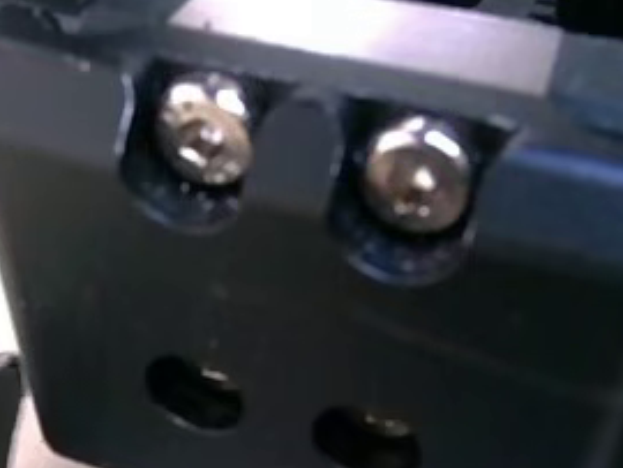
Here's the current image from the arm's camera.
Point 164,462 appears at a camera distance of 5.7 centimeters.
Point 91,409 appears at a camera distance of 5.6 centimeters.
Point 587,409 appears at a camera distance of 4.7 centimeters.
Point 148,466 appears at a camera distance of 5.7 centimeters.
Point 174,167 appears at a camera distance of 4.9 centimeters.
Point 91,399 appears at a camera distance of 5.6 centimeters.
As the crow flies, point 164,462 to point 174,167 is 2.0 centimeters.
